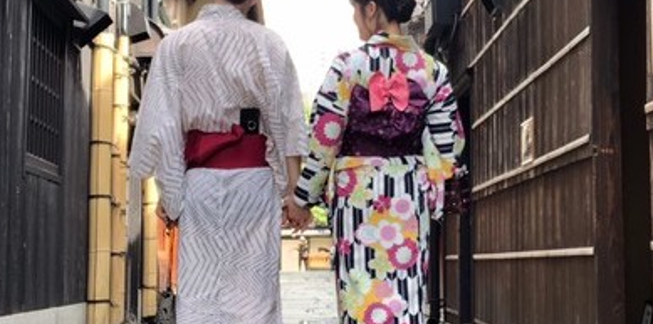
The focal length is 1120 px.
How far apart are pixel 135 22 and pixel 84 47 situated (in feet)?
6.72

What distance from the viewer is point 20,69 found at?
821cm

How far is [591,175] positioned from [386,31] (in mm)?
1787

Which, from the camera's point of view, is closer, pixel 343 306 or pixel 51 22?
pixel 343 306

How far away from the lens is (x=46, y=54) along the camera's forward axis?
9425 millimetres

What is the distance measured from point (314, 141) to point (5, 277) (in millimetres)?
3386

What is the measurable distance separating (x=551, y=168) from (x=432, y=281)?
8.18 metres

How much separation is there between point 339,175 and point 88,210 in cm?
610

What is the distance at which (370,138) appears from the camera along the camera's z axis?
5163 millimetres

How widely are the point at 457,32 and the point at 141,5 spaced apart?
476 centimetres

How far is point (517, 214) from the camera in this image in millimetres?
8868

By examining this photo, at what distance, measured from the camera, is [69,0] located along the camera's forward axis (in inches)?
366

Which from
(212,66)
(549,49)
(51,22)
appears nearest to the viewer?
(212,66)

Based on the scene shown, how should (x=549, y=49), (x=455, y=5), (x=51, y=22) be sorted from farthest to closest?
(x=455, y=5), (x=51, y=22), (x=549, y=49)

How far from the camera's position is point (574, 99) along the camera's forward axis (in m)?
6.84

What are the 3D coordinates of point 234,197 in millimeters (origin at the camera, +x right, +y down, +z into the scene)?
(-411, 158, 5020)

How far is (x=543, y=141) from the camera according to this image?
784 cm

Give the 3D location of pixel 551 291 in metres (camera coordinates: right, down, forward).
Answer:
(1.52, 0.87, 7.54)

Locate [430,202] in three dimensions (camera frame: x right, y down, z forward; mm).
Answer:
(487, 189, 5239)

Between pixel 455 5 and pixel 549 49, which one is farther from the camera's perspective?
pixel 455 5

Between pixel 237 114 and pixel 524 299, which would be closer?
pixel 237 114

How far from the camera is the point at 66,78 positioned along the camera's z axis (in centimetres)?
1010

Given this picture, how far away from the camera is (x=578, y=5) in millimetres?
6765
